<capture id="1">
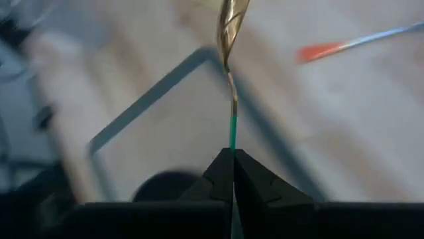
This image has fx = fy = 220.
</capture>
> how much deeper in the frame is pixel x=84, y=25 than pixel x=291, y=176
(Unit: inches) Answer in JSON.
{"estimate_in": 6.6}
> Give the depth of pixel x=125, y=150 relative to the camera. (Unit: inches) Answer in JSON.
{"estimate_in": 13.6}
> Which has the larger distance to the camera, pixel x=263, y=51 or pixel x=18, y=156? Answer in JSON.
{"estimate": "pixel x=18, y=156"}
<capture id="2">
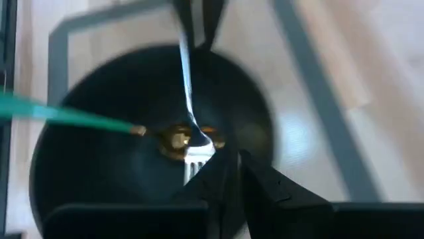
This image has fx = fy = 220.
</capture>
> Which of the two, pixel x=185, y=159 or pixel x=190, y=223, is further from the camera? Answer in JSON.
{"estimate": "pixel x=185, y=159"}
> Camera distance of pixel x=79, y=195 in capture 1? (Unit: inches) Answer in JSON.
{"estimate_in": 14.3}
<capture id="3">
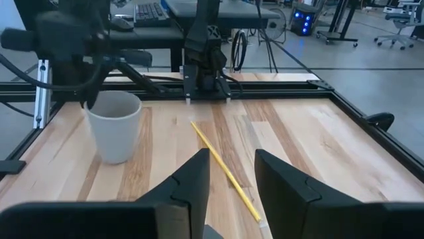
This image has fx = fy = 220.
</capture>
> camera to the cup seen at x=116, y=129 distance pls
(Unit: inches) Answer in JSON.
{"estimate_in": 13.5}
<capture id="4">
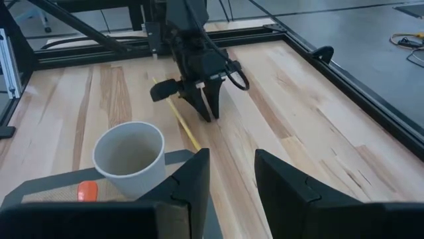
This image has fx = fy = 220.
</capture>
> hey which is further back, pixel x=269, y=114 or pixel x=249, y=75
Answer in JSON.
{"estimate": "pixel x=249, y=75"}
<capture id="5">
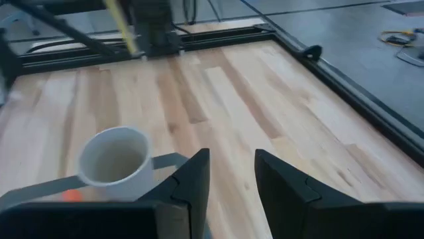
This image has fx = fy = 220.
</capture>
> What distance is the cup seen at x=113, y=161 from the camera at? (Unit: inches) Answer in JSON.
{"estimate_in": 11.4}
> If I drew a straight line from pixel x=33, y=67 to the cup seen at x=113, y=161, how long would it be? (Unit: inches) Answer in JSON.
{"estimate_in": 17.4}
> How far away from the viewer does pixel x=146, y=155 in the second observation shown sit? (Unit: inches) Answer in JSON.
{"estimate_in": 7.4}
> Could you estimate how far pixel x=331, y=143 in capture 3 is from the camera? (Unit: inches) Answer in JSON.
{"estimate_in": 18.3}
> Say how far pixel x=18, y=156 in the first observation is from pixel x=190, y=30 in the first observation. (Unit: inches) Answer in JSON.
{"estimate_in": 16.9}
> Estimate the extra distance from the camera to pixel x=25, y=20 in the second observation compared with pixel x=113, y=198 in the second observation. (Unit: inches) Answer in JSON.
{"estimate_in": 4.2}
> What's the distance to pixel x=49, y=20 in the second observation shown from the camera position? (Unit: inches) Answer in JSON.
{"estimate_in": 10.7}
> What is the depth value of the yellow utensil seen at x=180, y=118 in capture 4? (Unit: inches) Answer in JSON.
{"estimate_in": 17.3}
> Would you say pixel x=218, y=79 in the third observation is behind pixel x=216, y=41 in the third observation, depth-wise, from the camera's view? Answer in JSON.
{"estimate": true}
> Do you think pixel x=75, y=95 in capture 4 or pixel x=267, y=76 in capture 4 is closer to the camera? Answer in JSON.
{"estimate": "pixel x=75, y=95 in capture 4"}
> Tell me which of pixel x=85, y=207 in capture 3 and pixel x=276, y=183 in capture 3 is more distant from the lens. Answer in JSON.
{"estimate": "pixel x=276, y=183 in capture 3"}
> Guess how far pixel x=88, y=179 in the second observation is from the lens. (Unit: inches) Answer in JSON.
{"estimate_in": 6.6}
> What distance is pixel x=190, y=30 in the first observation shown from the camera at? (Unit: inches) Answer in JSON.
{"estimate_in": 13.4}
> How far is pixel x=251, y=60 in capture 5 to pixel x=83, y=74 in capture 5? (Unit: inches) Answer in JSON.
{"estimate_in": 17.7}
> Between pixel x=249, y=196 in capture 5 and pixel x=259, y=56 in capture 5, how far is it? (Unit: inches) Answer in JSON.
{"estimate_in": 17.4}
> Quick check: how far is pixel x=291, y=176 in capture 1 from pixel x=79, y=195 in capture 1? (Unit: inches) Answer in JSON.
{"estimate_in": 13.6}
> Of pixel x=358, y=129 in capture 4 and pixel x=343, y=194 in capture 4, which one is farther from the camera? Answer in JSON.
{"estimate": "pixel x=358, y=129 in capture 4"}
